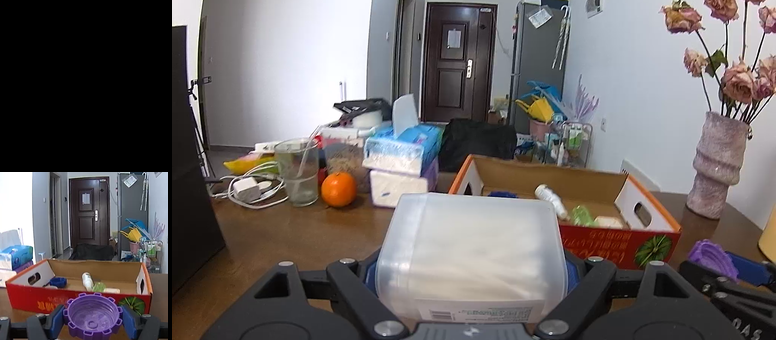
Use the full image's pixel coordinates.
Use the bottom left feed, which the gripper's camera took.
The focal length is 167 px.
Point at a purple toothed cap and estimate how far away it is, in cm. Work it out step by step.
Location: (93, 317)
Edges: (64, 319), (120, 316)
Size in the image = √((120 − 64)² + (319 − 316)²) = 56 px
Physical size ≈ 4.3 cm
Depth = focal length × physical size ÷ size in the image = 167 × 4.3 ÷ 56 = 12.8 cm
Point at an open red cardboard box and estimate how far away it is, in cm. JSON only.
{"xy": [26, 298], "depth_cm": 35.2}
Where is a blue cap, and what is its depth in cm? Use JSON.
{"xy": [58, 281], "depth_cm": 51.4}
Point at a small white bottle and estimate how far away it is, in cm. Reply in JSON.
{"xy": [86, 280], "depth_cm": 48.5}
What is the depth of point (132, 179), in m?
2.634
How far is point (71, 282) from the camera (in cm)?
53.9
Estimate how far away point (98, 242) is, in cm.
479.4
